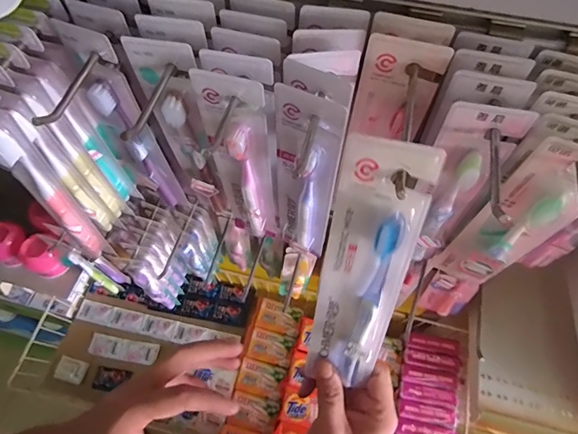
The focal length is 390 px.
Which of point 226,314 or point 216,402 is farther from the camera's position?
point 226,314

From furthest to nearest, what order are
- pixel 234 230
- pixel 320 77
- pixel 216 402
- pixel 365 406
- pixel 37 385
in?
pixel 37 385
pixel 234 230
pixel 365 406
pixel 216 402
pixel 320 77

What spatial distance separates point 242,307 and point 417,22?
31.45 inches

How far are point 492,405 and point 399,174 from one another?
0.551 m

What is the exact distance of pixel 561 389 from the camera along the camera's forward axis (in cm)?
61.6

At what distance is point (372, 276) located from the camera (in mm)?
281

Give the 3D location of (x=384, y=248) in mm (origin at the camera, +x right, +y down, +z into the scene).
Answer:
(62, 20, 252)

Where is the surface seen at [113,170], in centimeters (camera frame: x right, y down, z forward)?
(-19.5, -5.2, 42.9)

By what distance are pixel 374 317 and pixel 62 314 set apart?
0.898m

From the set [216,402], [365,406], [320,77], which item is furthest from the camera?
[365,406]

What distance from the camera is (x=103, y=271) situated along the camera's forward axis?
2.263ft

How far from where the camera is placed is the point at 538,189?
0.895 ft

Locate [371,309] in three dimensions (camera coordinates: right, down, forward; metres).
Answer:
(0.062, 0.068, 0.287)

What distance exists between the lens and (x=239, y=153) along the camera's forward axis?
29.6 cm

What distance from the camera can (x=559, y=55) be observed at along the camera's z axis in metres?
0.275

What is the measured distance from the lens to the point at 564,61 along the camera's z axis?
0.276m

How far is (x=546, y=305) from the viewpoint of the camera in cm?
65.3

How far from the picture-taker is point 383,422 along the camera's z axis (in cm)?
32.3

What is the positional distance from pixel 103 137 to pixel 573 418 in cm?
77.2

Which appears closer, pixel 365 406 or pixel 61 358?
pixel 365 406

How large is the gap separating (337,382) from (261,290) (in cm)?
62.4

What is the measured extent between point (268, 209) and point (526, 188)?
9.07 inches

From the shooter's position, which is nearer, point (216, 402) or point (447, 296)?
point (216, 402)
